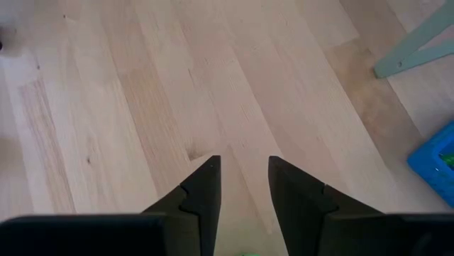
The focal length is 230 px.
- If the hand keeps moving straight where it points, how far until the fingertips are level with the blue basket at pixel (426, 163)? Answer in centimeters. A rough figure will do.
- Close to 9 centimeters.
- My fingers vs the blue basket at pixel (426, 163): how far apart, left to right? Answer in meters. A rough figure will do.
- I'd say 0.17 meters right.
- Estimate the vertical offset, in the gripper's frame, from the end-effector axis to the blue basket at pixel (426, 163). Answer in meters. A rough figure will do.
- It's 0.05 meters down.
